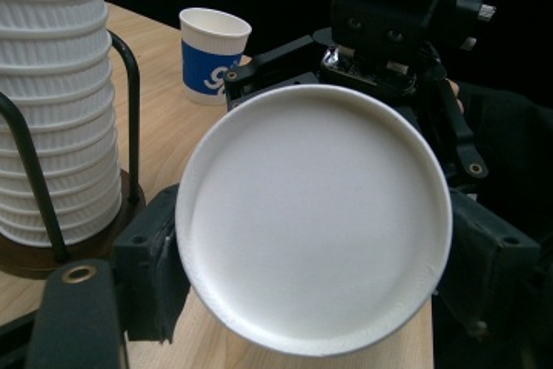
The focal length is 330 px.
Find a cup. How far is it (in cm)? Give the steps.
Pixel: (217, 40)
Edges: (183, 56), (240, 56)
Size in pixels = 240 − 183 = 57 px
Actual size ≈ 6.6 cm
Distance = focal length × actual size ÷ size in pixels = 330 × 6.6 ÷ 57 = 38.2 cm
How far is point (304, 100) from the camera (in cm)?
7.4
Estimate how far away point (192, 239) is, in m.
0.08
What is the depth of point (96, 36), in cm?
15.9
